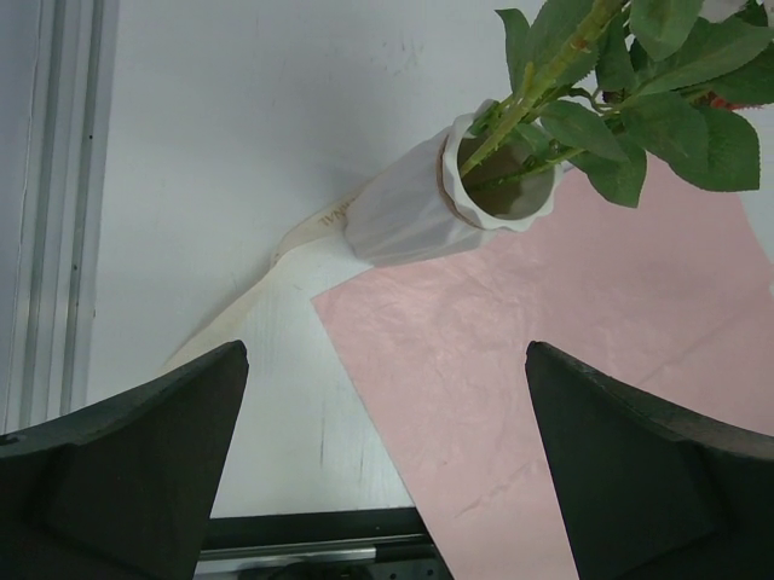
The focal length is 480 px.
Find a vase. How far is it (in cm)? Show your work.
Pixel: (415, 214)
Edges: (415, 148), (482, 246)
Size in pixels = √((482 - 415)² + (246 - 148)²) = 119 px
Real size ≈ 7.3 cm
Distance from the camera = focal length × real size / size in pixels = 480 × 7.3 / 119 = 29.4 cm
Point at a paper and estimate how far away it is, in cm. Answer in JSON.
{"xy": [651, 293], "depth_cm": 57.2}
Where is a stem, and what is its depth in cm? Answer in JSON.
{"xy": [593, 24], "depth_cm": 15.0}
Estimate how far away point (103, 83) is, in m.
0.415
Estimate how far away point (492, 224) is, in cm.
25.2
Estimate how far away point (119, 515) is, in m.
0.080
